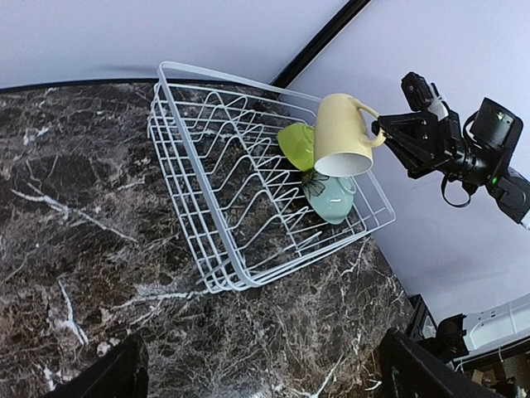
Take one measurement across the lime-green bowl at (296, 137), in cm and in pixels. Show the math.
Real size ≈ 8.8 cm
Edges: (295, 123), (295, 167)
Size in pixels = 167 - 123 = 44 px
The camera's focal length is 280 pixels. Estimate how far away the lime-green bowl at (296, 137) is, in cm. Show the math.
Distance from the camera = focal length × real size / size in pixels = 280 × 8.8 / 44 = 56.0 cm
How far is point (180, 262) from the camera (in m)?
0.339
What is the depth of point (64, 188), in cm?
28.8
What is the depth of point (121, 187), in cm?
33.9
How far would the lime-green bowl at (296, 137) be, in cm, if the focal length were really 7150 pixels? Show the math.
Distance from the camera = focal length × real size / size in pixels = 7150 × 8.8 / 44 = 1430.0 cm
